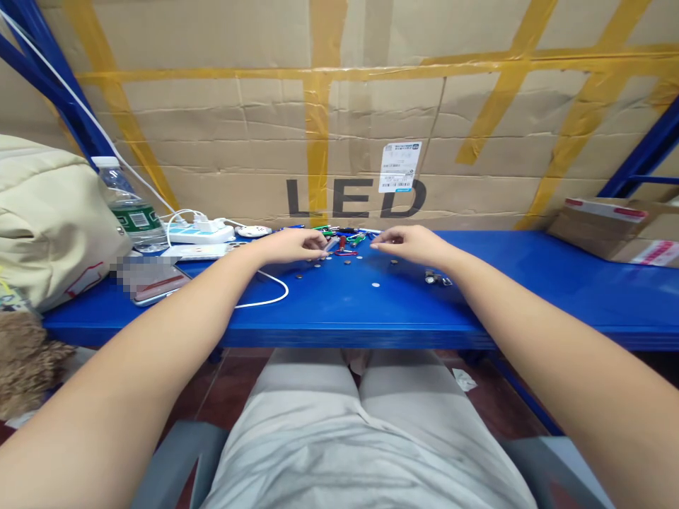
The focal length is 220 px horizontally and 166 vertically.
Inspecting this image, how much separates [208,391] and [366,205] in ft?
3.664

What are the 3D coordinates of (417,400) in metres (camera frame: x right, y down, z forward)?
(0.128, 0.325, 0.390)

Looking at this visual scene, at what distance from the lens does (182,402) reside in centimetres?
79.9

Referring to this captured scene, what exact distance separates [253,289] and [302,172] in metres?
0.358

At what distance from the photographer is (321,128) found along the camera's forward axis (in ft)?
1.443

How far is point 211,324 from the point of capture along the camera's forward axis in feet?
0.701

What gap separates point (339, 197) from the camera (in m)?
0.542

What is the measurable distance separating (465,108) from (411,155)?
124mm

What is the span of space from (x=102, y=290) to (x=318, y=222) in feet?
1.491

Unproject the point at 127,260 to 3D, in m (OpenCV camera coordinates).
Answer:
(-0.339, 0.011, 0.322)

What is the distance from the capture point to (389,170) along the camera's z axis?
0.510 metres

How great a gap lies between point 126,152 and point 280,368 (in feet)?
2.234

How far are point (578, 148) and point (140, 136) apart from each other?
89.3 centimetres

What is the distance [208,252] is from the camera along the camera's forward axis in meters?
0.398

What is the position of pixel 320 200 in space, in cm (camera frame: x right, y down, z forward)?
(-4.9, -17.5, 53.9)

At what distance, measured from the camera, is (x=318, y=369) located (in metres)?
0.443

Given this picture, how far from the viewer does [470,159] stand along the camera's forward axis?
0.505 m

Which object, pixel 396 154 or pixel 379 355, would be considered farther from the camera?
pixel 379 355

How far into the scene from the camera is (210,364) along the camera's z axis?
941 mm

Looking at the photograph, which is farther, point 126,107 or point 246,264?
point 126,107
